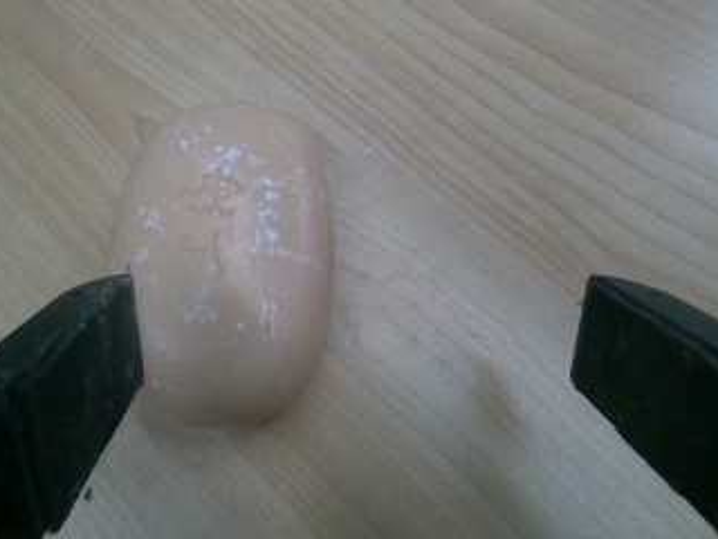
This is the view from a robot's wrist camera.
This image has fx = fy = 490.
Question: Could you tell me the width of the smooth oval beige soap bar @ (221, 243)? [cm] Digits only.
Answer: 5.4

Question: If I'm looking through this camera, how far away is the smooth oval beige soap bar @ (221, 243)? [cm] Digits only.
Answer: 11.7

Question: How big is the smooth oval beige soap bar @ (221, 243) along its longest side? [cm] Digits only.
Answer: 8.3

